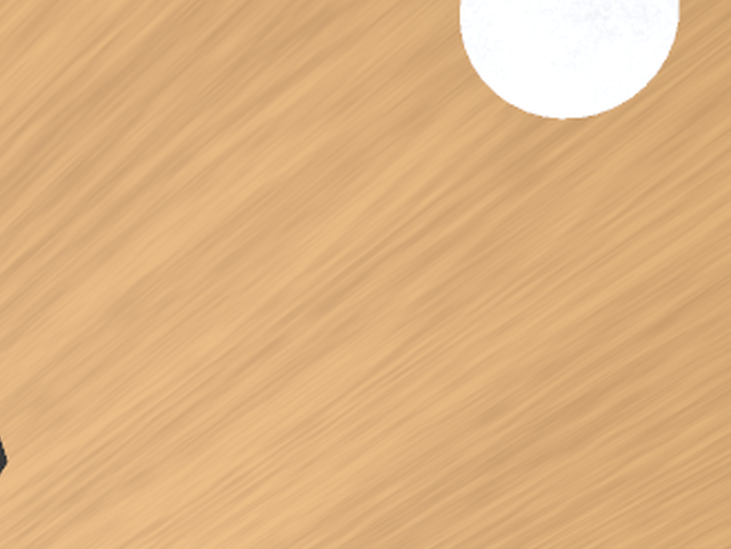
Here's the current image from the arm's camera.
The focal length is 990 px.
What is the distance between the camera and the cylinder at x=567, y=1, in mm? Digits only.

162

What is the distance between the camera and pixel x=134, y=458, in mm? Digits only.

255

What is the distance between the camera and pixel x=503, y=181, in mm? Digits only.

204

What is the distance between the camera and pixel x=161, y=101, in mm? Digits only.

204

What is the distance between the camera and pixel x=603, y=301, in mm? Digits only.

216

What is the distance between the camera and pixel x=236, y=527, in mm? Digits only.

264

